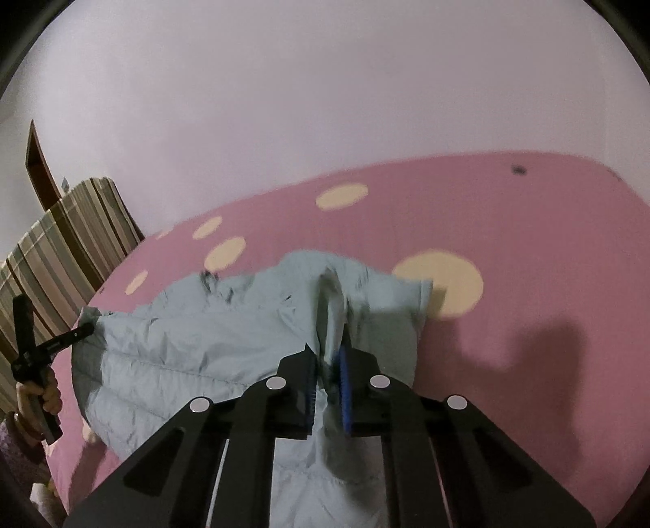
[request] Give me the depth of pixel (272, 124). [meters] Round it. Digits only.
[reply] 0.56
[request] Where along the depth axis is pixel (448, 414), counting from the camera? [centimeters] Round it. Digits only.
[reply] 6
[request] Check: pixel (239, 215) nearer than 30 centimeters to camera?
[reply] no
